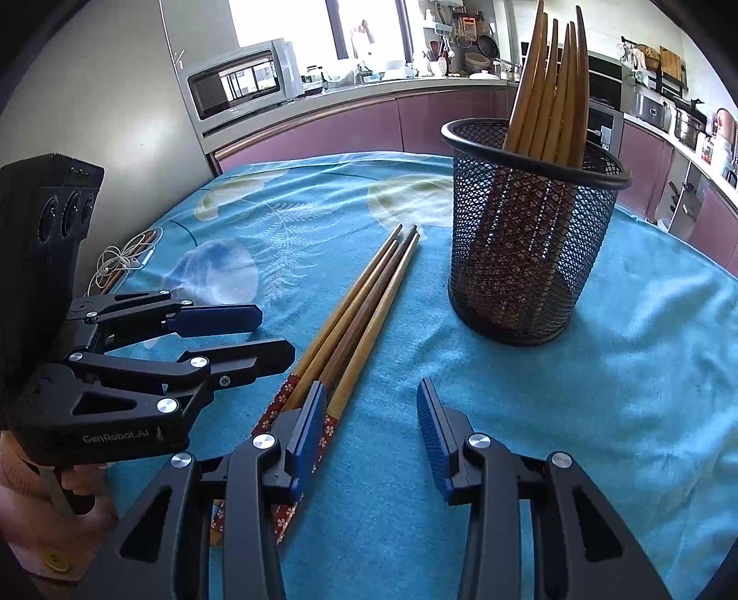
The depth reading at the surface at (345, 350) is 0.150 meters.
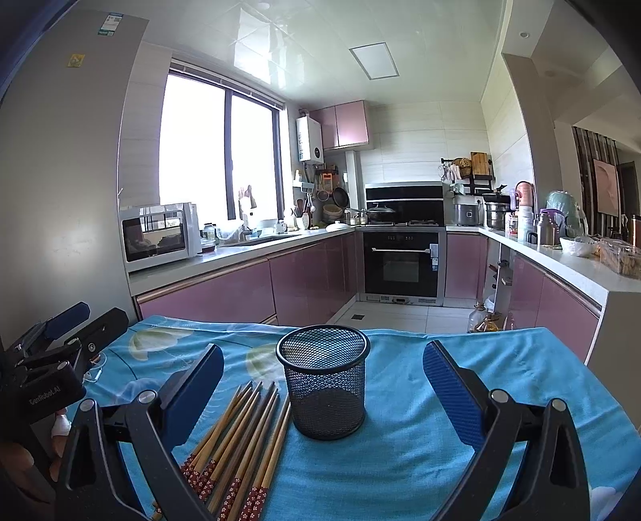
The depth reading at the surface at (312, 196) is 2.659 meters.
